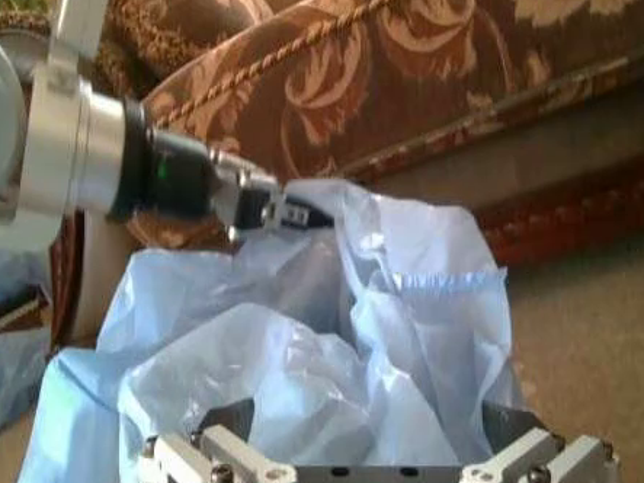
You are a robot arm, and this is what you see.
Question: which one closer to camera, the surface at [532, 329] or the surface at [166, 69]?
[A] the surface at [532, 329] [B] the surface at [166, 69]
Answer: [A]

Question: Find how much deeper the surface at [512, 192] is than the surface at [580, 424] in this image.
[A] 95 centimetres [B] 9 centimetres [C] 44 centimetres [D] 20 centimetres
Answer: [D]

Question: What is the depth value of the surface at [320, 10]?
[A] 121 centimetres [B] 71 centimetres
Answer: [B]

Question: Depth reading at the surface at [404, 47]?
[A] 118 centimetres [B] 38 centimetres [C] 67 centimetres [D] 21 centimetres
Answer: [C]

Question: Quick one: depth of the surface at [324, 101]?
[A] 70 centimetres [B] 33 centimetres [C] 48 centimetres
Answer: [A]

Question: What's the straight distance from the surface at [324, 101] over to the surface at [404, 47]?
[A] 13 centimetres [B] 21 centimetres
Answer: [A]

